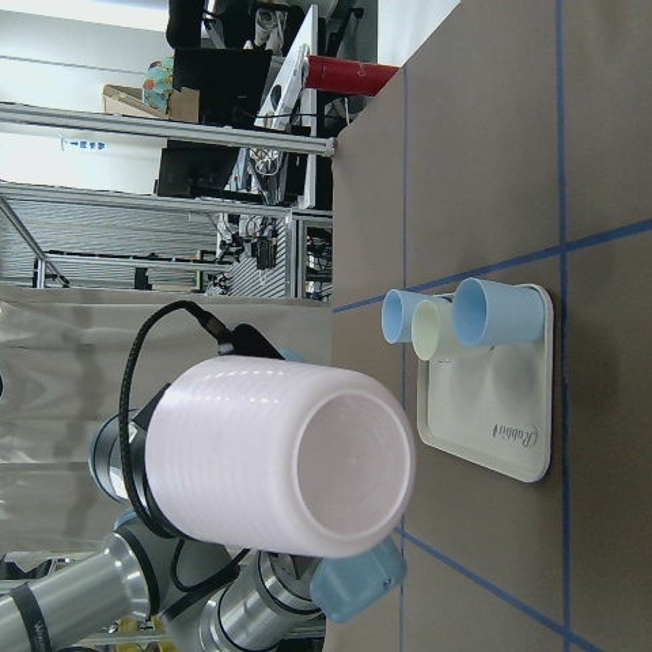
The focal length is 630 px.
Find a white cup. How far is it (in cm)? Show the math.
Position in the image: (277, 455)
Edges: (267, 549), (292, 363)
Size in pixels = sqrt((292 - 267)**2 + (549 - 363)**2) = 188 px
True size ~ 7.2 cm
Distance = focal length * true size / size in pixels = 630 * 7.2 / 188 = 24.1 cm
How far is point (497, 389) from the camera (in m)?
0.772
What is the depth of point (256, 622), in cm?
51.3
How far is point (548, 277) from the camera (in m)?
0.691
